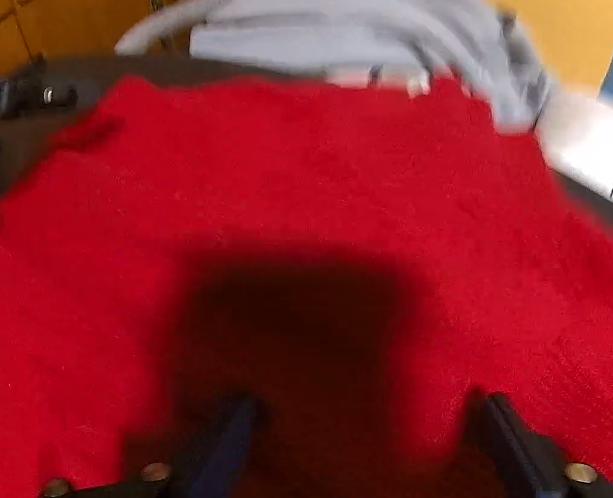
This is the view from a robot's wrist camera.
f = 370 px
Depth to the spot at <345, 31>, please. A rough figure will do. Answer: ~502 millimetres
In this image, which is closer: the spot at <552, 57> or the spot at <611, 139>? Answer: The spot at <611, 139>
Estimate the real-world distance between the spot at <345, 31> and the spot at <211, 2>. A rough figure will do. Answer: ~386 millimetres
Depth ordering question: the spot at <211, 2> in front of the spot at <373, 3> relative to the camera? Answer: No
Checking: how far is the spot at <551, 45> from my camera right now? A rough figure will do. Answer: ~501 millimetres
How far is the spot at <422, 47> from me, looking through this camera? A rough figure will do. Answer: ~471 millimetres
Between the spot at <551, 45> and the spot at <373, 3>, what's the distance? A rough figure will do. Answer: ~331 millimetres
